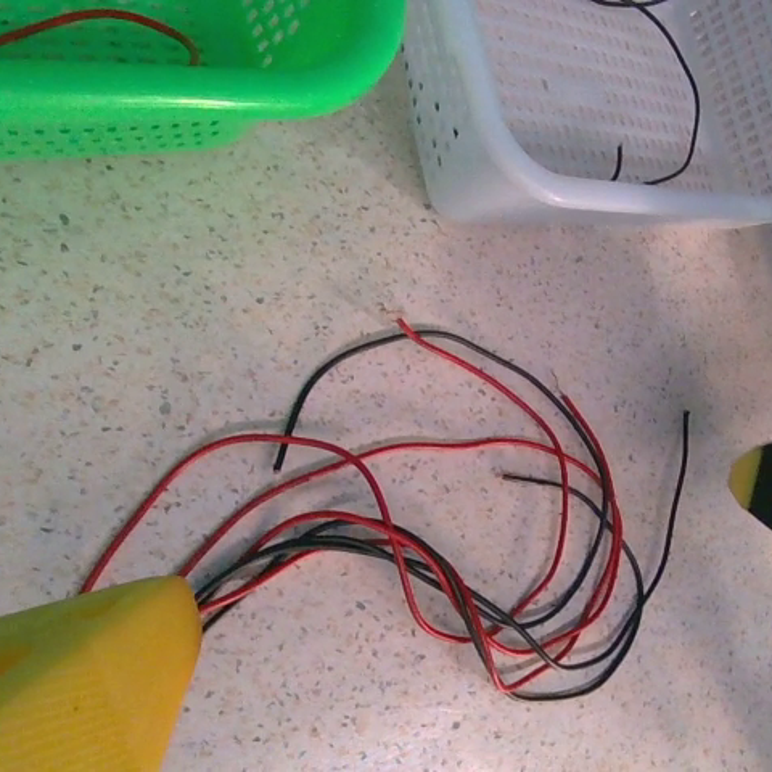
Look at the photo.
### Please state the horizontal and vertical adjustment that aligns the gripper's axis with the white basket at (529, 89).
Right by 0.025 m / up by 0.060 m.

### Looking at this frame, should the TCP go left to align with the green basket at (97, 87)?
Yep.

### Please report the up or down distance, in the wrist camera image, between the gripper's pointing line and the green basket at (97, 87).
Up by 0.068 m.

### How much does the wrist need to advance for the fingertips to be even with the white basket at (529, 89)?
0.372 m.

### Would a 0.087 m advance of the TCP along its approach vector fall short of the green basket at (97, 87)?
Yep.

